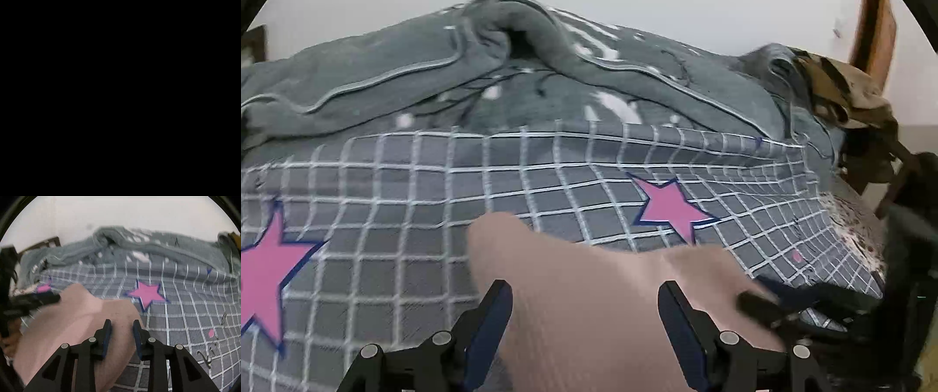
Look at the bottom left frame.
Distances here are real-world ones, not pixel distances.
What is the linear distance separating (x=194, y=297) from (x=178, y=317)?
0.105 meters

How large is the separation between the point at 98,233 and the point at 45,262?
37.7cm

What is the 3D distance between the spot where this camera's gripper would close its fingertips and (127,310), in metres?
0.032

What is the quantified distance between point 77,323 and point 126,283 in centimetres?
19.7

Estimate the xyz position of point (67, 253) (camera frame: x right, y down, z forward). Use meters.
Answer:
(-0.303, -0.254, 0.407)

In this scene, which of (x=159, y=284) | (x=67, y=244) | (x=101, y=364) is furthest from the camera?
(x=67, y=244)

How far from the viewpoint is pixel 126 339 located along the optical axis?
110 mm

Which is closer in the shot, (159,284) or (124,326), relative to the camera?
(124,326)

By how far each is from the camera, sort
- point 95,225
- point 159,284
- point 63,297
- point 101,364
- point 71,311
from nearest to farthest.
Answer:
point 101,364
point 71,311
point 63,297
point 159,284
point 95,225

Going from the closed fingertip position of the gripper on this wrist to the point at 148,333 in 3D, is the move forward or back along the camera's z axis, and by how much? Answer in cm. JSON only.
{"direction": "back", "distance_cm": 4.1}

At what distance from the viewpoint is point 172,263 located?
0.266 m

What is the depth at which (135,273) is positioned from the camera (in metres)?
0.316

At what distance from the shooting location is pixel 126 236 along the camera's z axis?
33.5 centimetres

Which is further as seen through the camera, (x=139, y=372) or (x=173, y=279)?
(x=173, y=279)

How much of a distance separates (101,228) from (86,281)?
252 mm

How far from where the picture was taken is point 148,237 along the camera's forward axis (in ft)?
1.182

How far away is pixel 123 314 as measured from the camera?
146 millimetres

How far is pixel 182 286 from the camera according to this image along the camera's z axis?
0.260 m

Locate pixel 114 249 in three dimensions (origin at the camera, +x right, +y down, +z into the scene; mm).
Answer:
(-31, -204, 343)

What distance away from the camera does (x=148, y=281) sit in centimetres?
29.4

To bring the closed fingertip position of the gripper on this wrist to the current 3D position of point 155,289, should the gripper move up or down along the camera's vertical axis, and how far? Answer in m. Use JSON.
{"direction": "up", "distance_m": 0.066}

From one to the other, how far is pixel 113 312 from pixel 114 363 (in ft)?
0.286

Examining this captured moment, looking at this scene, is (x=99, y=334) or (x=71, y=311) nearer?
(x=99, y=334)

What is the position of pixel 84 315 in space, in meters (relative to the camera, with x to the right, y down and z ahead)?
(-0.072, 0.032, 0.168)

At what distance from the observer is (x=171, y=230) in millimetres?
455

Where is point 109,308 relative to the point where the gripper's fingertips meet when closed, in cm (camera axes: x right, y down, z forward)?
(-2.5, -1.9, 4.0)

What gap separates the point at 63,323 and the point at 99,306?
83 mm
